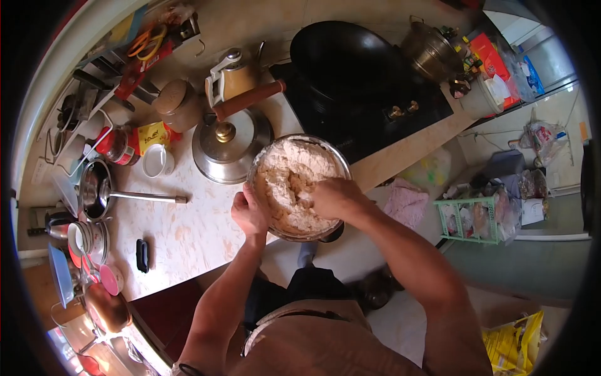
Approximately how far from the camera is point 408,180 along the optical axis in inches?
48.78

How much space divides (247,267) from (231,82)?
0.463m

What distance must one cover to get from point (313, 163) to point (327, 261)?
923mm

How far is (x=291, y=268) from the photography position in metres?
1.185

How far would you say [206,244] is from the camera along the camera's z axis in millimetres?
474

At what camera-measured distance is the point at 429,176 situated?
3.156 ft

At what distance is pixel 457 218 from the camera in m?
0.935

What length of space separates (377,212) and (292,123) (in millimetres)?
380

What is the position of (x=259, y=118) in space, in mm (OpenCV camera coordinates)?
(-132, -204, 527)

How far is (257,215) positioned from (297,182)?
128 mm

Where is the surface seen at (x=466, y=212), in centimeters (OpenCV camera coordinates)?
(96.6, 14.9, 83.8)

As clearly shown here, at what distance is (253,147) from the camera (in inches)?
17.87

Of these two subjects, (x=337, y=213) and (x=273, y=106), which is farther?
(x=273, y=106)

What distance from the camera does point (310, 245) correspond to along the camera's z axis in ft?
3.866

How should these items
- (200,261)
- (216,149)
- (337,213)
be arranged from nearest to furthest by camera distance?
(337,213), (200,261), (216,149)

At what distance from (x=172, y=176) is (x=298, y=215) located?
0.403 metres

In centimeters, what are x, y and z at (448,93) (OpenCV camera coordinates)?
(59.1, -38.8, 55.6)

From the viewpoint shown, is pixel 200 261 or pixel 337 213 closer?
pixel 337 213

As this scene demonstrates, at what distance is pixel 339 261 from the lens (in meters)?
1.166

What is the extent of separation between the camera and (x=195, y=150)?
1.497 ft

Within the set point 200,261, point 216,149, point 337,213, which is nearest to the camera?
point 337,213

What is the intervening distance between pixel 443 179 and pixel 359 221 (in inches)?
39.45
